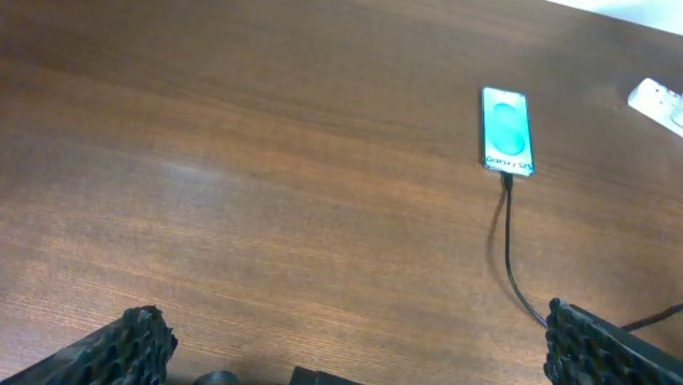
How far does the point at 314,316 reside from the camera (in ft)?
1.364

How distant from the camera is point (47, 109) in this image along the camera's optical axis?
1.604 ft

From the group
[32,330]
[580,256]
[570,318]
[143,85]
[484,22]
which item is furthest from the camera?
[484,22]

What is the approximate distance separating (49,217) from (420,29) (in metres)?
0.566

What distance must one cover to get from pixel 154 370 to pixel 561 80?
0.714 m

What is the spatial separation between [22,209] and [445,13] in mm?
652

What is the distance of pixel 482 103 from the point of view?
1.920ft

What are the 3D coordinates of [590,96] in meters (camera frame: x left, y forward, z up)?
(-0.406, 0.628, 0.157)

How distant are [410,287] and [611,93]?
499mm

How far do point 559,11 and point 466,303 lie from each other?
1.998 ft

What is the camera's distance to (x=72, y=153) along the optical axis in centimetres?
46.7

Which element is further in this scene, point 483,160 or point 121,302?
point 483,160

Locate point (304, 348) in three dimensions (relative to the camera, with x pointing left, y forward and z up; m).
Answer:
(0.035, 0.400, -0.153)

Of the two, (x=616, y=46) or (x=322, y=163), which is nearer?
(x=322, y=163)

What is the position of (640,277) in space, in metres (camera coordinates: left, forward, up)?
(-0.374, 0.484, -0.107)

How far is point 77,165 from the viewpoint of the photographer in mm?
460

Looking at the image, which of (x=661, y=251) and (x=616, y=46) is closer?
(x=661, y=251)

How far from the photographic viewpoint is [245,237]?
0.445 m

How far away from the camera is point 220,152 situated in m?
0.492

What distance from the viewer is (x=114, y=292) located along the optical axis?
1.325 feet

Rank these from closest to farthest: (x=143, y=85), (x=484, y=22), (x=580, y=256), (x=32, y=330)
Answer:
1. (x=32, y=330)
2. (x=580, y=256)
3. (x=143, y=85)
4. (x=484, y=22)

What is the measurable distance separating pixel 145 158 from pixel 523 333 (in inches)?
18.47

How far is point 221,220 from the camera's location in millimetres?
451
